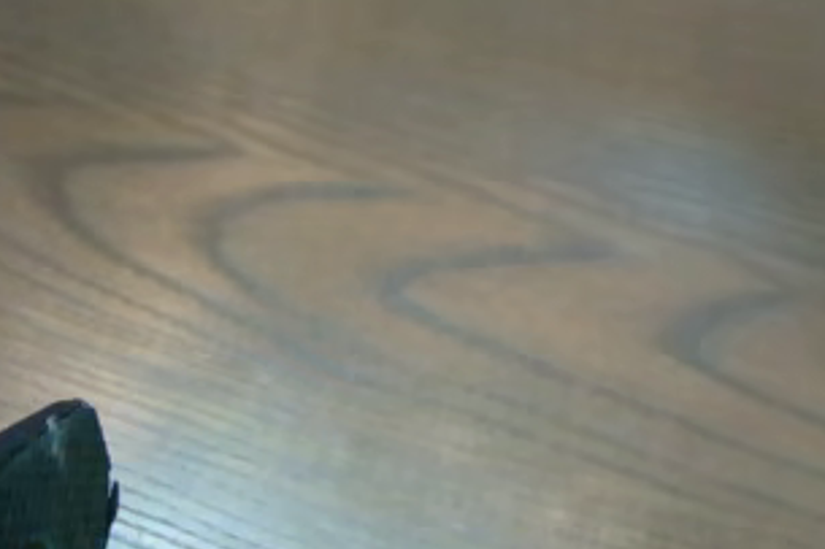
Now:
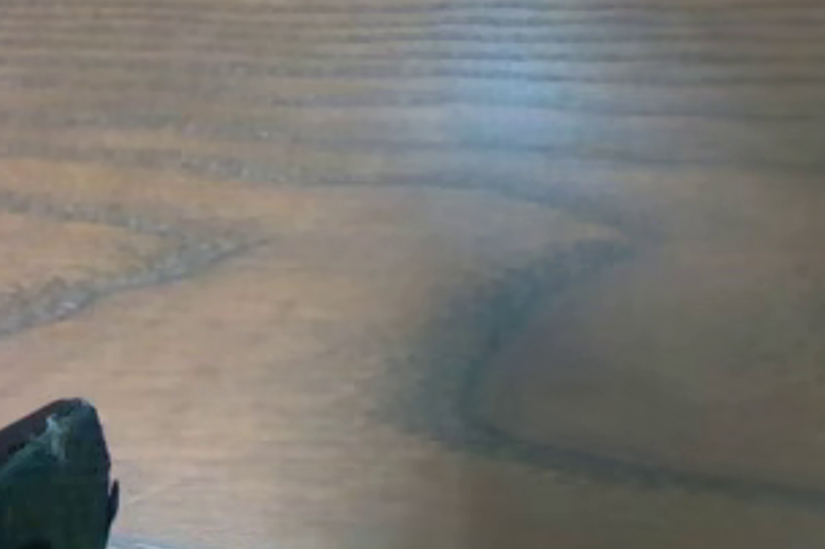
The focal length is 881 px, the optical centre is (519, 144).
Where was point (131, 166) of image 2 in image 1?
[559, 201]
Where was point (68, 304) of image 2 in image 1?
[527, 258]
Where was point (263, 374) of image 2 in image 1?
[607, 311]
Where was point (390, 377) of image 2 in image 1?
[662, 327]
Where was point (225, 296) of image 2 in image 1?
[595, 272]
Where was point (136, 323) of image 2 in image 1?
[555, 274]
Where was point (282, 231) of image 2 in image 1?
[624, 249]
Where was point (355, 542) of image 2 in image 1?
[635, 390]
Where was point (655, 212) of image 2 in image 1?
[799, 286]
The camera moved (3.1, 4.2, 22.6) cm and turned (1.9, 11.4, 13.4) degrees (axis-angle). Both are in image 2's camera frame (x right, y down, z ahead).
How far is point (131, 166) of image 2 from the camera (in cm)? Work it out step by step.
In image 1: (559, 201)
Lens distortion: small
Corrected for the turn = (559, 201) rotated by (-1.9, -11.4, -13.4) degrees = (400, 241)
Disparity in x = 400 - 131 = 269 px
Pixels from centre = 400 - 519 = -119 px
Depth = (focal length * move right - pixels from centre * move ahead) / disparity = (881 * 3.1 - (-119) * 22.6) / 269 = (2731.1 - (-2689.4)) / 269 = 5420.5 / 269 = 20.2 cm
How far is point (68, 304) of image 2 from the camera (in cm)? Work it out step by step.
In image 1: (527, 258)
Lens distortion: small
Corrected for the turn = (527, 258) rotated by (-1.9, -11.4, -13.4) degrees = (381, 305)
Disparity in x = 381 - 68 = 313 px
Pixels from centre = 381 - 519 = -138 px
Depth = (focal length * move right - pixels from centre * move ahead) / disparity = (881 * 3.1 - (-138) * 22.6) / 313 = (2731.1 - (-3118.8)) / 313 = 5849.9 / 313 = 18.7 cm
